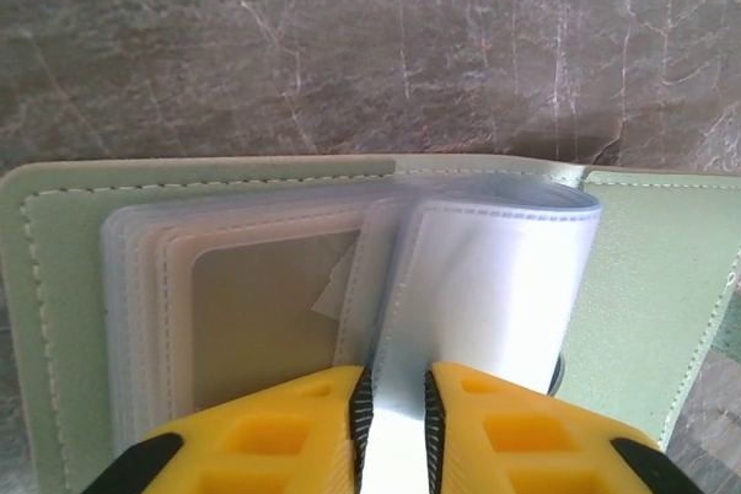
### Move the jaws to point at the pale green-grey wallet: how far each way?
6.8 cm right and 1.5 cm up

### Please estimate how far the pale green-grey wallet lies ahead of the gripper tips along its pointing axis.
3.3 cm

